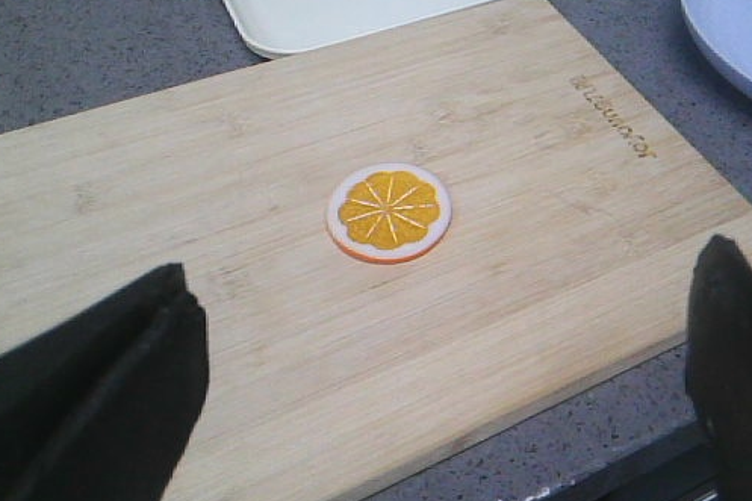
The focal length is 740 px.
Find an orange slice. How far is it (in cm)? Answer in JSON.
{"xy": [389, 211], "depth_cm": 34.1}
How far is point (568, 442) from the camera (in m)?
0.285
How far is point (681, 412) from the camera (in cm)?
29.4
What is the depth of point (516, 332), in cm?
30.4
